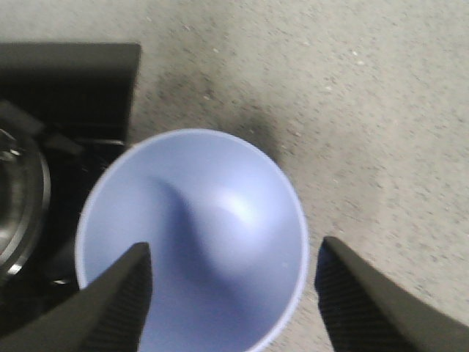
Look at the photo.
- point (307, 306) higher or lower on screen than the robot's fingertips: lower
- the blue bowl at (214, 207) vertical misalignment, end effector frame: down by 6.1 cm
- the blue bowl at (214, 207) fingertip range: 17.5 cm
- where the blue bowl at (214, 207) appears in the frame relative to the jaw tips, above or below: above
